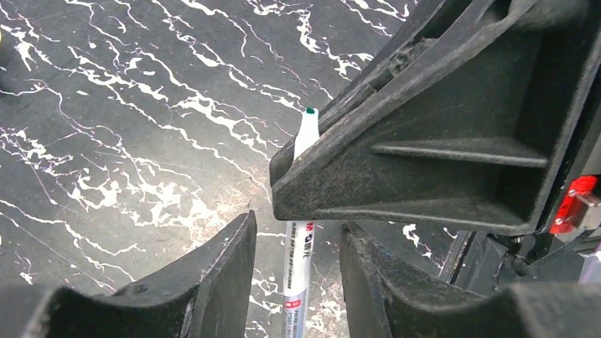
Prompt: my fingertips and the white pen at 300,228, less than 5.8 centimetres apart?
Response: yes

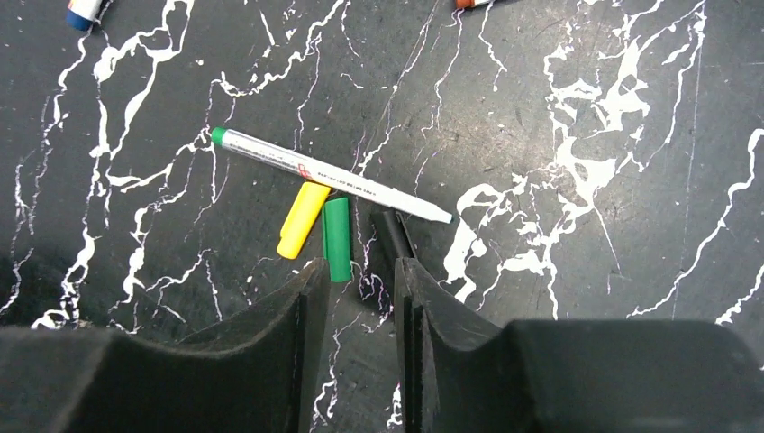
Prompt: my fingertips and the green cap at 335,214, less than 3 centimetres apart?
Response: no

